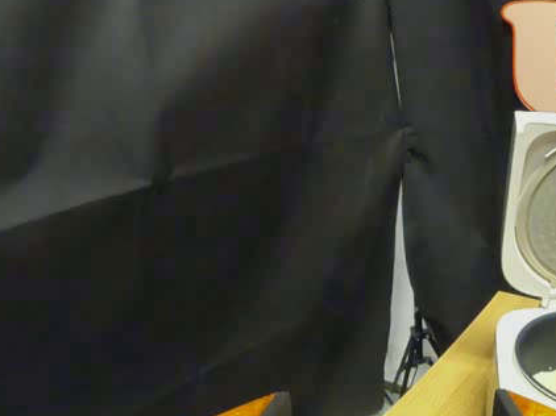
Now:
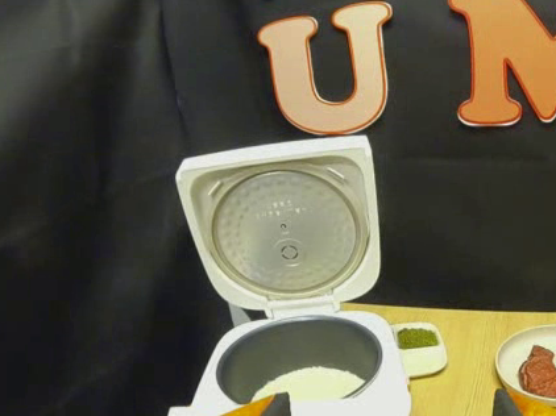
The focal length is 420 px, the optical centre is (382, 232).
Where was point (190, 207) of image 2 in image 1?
[520, 166]
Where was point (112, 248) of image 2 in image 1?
[307, 203]
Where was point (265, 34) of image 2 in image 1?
[511, 11]
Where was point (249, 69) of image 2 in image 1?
[481, 43]
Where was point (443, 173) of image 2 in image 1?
out of view
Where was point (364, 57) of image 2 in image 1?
out of view
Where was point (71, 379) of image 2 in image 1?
[223, 343]
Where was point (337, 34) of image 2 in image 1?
out of view
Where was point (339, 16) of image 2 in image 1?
out of view
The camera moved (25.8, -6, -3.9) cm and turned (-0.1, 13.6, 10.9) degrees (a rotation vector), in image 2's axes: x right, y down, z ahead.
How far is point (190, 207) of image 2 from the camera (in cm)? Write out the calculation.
Same point in image 1: (520, 166)
Lens distortion: too large to triangulate
Estimated depth ~ 47.5 cm
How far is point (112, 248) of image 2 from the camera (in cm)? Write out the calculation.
Same point in image 1: (307, 203)
Lens distortion: too large to triangulate
Estimated depth ~ 81.0 cm
